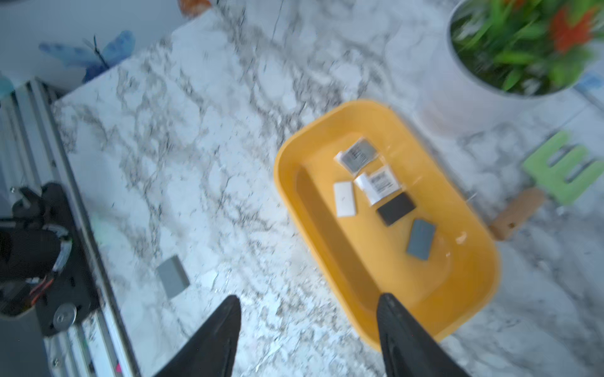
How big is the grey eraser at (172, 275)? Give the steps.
Real size ≈ 4.5 cm
Opposite edges: (165, 260), (180, 292)
Size in the image = √((180 − 165)² + (292 − 260)²) = 35 px
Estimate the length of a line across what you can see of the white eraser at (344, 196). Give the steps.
Real size ≈ 4.5 cm
Opposite edges: (342, 182), (347, 216)
Size in the image = √((347 − 342)² + (216 − 182)²) = 34 px
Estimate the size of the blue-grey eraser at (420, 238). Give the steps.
Real size ≈ 4.5 cm
Opposite edges: (416, 257), (425, 221)
Size in the image = √((425 − 416)² + (257 − 221)²) = 37 px
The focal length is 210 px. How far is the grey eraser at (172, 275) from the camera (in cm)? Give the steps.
Distance from the camera = focal length × real size / size in the image = 210 × 4.5 / 35 = 27.0 cm
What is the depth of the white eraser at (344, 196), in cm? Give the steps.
Distance from the camera = focal length × real size / size in the image = 210 × 4.5 / 34 = 27.8 cm
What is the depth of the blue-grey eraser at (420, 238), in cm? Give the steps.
Distance from the camera = focal length × real size / size in the image = 210 × 4.5 / 37 = 25.5 cm
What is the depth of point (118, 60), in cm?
43.6
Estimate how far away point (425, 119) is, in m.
0.297
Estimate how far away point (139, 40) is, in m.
0.434
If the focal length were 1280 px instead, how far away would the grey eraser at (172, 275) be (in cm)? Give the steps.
Distance from the camera = focal length × real size / size in the image = 1280 × 4.5 / 35 = 164.6 cm
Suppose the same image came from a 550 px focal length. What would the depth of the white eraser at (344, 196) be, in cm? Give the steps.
Distance from the camera = focal length × real size / size in the image = 550 × 4.5 / 34 = 72.8 cm
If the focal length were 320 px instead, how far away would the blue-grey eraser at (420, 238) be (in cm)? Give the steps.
Distance from the camera = focal length × real size / size in the image = 320 × 4.5 / 37 = 38.9 cm
